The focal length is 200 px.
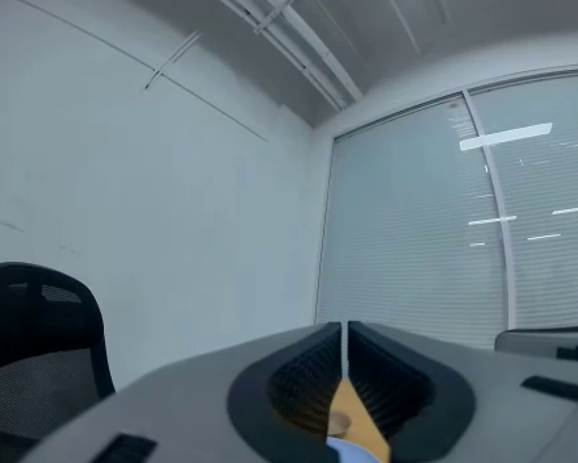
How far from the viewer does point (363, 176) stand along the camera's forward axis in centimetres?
120.6

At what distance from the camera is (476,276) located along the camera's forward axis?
23.25 inches

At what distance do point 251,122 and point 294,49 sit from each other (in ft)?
1.969

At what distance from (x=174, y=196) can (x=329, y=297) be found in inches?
39.93

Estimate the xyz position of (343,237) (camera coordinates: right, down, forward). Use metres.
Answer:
(0.339, 0.038, 1.208)

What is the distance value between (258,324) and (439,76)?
2.008m

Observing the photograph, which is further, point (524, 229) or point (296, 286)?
point (296, 286)

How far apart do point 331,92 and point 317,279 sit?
145.7 cm

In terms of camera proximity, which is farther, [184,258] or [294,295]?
[294,295]

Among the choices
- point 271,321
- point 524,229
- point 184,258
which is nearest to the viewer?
point 524,229

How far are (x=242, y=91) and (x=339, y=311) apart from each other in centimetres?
159.8

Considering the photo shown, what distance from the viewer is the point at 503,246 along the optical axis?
516 millimetres

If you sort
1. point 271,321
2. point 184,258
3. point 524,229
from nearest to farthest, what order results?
point 524,229
point 184,258
point 271,321

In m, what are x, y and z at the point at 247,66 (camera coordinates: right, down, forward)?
(-0.387, -1.259, 1.304)

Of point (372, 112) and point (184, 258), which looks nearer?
point (184, 258)

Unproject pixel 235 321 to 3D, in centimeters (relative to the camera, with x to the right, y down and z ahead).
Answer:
(-29.7, 47.5, 103.1)

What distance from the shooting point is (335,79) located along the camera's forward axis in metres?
1.311

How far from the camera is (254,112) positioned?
131.2 centimetres

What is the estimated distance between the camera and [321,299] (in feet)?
3.985

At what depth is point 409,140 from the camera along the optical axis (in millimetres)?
999

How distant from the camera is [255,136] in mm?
1301

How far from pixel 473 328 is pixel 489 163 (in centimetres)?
78.7

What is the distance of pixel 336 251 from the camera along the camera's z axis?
4.000 ft
